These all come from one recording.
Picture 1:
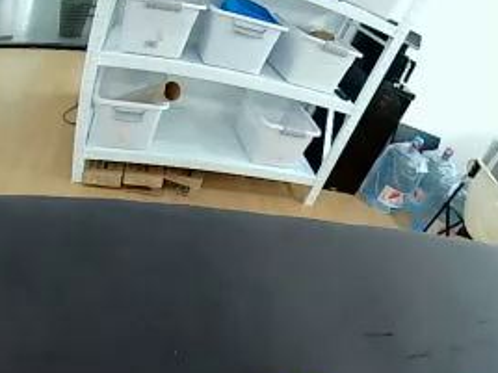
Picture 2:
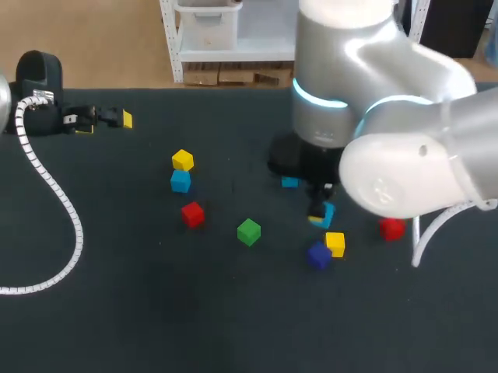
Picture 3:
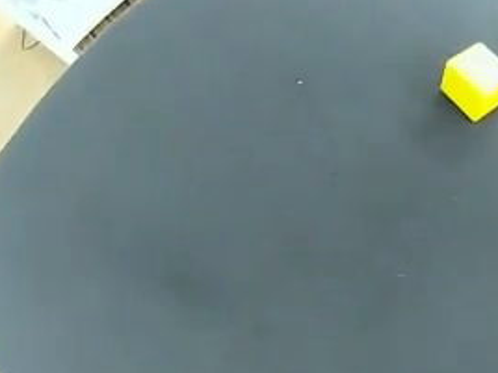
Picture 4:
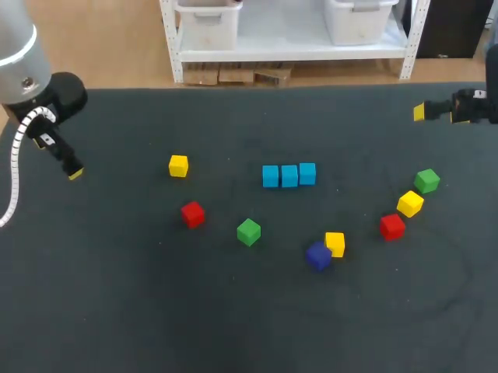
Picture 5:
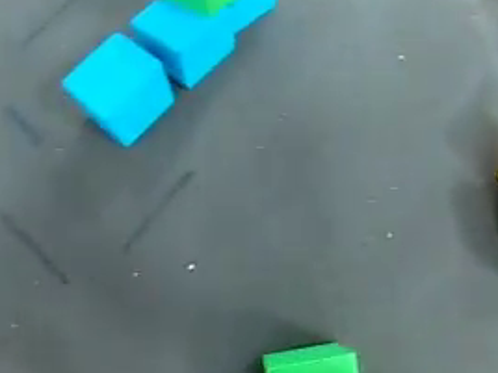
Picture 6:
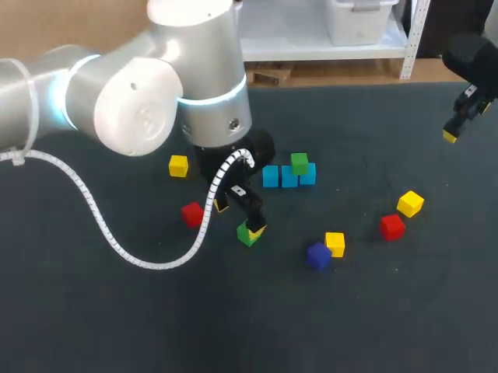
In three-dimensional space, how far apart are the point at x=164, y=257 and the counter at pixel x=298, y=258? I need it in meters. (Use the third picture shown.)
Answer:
0.08
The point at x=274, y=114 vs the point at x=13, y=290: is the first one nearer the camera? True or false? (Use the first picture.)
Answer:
False.
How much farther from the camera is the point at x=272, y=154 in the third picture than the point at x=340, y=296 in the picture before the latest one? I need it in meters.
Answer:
0.09
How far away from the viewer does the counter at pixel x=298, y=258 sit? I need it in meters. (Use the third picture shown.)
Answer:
0.21
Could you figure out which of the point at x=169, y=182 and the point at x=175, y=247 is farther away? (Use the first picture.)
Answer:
point at x=169, y=182
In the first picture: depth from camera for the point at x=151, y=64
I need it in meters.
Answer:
1.34
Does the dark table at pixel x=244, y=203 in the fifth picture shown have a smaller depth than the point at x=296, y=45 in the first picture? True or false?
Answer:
True.
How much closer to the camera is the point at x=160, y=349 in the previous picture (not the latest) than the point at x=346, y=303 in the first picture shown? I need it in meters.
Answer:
0.26
